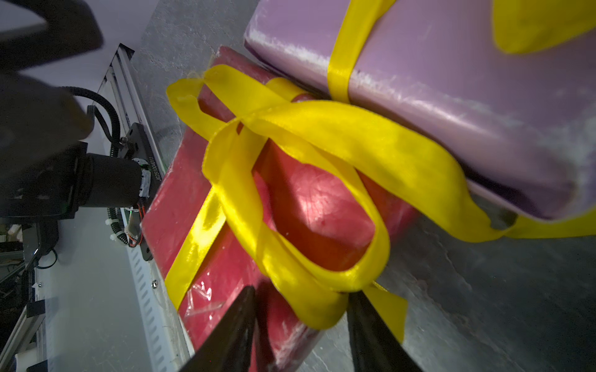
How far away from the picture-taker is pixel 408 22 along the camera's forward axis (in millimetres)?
71

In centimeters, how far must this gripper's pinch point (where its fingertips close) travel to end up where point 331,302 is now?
2.4

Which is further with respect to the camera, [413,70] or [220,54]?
[220,54]

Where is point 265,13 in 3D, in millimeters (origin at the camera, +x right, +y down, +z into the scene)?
(-17, -79, 105)

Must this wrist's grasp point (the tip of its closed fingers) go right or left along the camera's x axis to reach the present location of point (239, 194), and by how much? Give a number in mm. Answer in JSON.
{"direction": "left", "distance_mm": 26}

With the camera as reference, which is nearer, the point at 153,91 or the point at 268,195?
the point at 268,195

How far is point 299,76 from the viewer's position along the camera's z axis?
0.335 ft

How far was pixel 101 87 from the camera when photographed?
456 mm

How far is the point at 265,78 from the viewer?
4.30 inches

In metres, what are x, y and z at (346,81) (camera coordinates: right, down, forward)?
(0.018, -0.036, 0.081)

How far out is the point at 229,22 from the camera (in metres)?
0.251

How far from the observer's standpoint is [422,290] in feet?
0.406

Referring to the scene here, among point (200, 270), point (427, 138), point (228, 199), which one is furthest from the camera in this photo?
point (200, 270)

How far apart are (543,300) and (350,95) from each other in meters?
0.130

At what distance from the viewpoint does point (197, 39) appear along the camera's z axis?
0.929 feet

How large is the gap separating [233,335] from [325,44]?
0.345 feet

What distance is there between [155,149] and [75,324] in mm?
351

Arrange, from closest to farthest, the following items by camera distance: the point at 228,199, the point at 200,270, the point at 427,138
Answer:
1. the point at 427,138
2. the point at 228,199
3. the point at 200,270

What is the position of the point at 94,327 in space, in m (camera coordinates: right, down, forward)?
(-0.334, 0.224, 0.339)

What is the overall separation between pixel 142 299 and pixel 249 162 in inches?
11.99

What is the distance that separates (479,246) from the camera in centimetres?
11.3

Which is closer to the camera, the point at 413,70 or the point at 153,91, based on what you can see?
the point at 413,70

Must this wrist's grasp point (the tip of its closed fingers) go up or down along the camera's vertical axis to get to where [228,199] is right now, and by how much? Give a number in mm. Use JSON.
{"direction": "up", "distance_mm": 43}

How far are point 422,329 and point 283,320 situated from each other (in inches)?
3.63

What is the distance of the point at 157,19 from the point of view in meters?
0.354

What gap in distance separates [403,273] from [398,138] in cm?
9.5

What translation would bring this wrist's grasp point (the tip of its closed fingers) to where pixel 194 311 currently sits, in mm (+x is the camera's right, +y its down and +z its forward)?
(-55, 13, 13)
